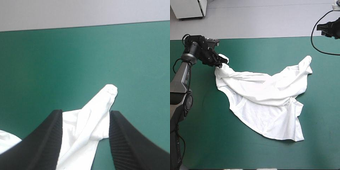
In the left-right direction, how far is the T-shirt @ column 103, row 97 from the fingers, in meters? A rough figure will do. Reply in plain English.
Just about 0.04 m to the right.
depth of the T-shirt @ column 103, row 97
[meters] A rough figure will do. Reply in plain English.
It's 0.41 m away.
